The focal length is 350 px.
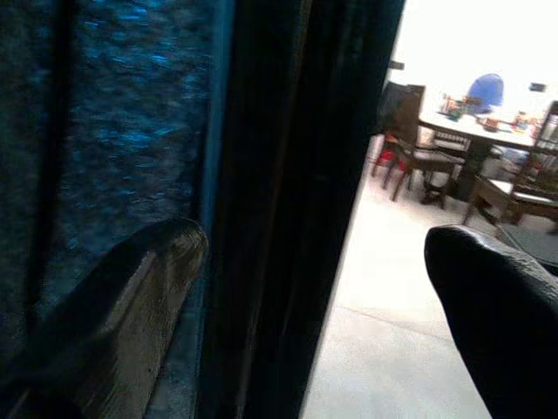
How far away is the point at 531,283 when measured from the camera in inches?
2.65

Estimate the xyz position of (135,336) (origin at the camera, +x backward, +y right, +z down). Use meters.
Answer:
(-0.065, -0.026, 0.024)

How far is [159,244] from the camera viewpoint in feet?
0.250

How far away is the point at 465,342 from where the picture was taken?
82mm

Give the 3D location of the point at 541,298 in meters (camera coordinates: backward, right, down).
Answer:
(-0.064, 0.048, 0.017)

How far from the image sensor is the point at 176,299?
0.088m

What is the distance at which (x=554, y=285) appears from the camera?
0.219 feet

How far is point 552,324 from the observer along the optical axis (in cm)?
6.0

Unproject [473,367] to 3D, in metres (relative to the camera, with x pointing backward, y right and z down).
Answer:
(-0.079, 0.044, 0.037)

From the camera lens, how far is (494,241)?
0.085 m

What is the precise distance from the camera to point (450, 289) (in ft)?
0.291

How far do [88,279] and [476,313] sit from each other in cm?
8.2

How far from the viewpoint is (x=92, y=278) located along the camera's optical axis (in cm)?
6.7
